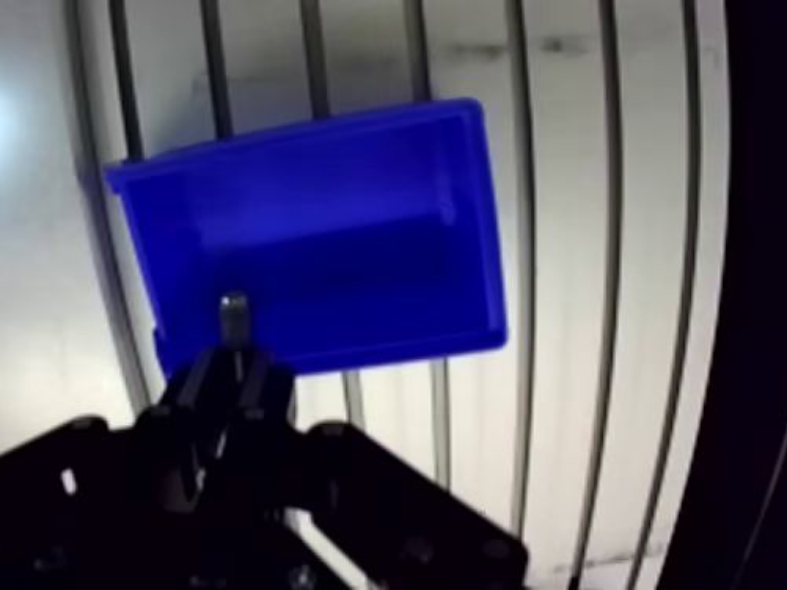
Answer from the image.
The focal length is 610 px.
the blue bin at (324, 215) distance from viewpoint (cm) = 30
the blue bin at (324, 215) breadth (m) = 0.10
